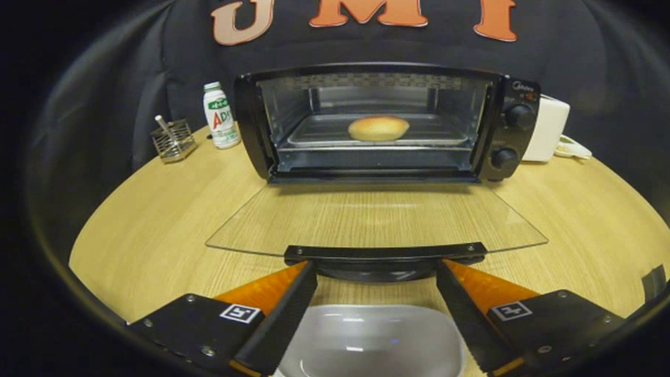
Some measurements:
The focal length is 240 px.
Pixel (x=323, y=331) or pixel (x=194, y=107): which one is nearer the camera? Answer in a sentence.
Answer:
In the depth comparison of pixel (x=323, y=331) and pixel (x=194, y=107), the closer one is pixel (x=323, y=331).
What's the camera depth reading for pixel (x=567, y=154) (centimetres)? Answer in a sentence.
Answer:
Relative to the camera, pixel (x=567, y=154) sits at a depth of 34.6 cm.
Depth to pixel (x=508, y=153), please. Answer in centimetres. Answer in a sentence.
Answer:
Along the camera's viewing axis, pixel (x=508, y=153) is 24.0 cm out.
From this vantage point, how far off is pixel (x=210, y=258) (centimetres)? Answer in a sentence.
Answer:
Pixel (x=210, y=258) sits 24.9 cm from the camera.
